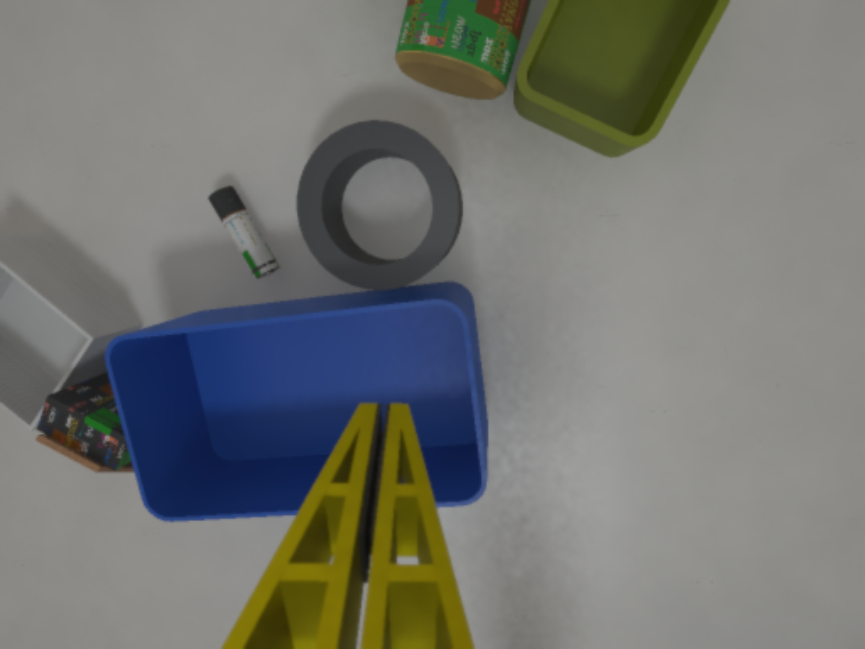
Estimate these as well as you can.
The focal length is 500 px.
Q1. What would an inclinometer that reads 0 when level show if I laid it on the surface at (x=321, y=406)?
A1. around 0 deg

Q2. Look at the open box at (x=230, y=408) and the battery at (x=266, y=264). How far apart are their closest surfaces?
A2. around 21 mm

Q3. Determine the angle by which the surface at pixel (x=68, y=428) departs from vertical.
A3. around 90 deg

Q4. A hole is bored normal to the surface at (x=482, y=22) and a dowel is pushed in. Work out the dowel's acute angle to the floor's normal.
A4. around 25 deg

